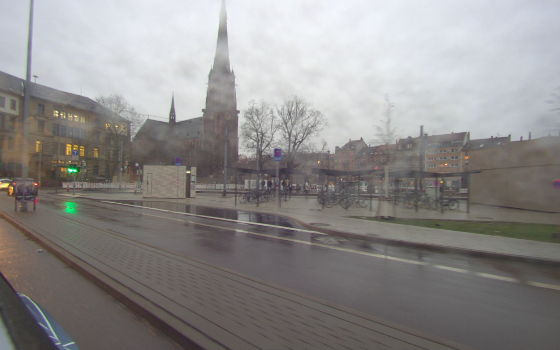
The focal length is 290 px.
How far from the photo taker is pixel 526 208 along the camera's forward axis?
61.0ft

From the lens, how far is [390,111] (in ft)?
46.1

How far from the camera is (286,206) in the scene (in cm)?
2065

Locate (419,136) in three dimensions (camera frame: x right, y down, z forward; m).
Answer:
(13.83, -3.49, 27.96)

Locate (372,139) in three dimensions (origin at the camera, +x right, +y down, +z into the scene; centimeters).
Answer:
(495, -172, 1482)

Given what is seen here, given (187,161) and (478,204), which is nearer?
(187,161)

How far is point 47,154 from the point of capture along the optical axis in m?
69.3

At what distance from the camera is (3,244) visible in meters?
6.64

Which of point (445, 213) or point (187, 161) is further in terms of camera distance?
point (187, 161)

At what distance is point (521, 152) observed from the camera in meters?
20.1

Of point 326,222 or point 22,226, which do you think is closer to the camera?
point 22,226

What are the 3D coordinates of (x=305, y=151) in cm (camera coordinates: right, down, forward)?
(659, -482, 6347)

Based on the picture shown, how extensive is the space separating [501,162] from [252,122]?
51.1 meters

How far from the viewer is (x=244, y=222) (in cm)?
1127

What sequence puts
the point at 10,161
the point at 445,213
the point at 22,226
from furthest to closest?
the point at 10,161
the point at 445,213
the point at 22,226

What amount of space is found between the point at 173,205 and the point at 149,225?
2.56 meters

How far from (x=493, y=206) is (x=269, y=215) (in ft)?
65.7

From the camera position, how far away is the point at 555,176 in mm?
17456

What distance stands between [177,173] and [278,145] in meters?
42.2

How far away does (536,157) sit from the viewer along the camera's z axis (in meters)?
18.8

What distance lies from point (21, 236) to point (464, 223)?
1697 cm

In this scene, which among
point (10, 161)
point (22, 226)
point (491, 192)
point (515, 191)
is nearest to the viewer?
point (22, 226)

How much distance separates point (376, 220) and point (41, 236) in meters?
11.9
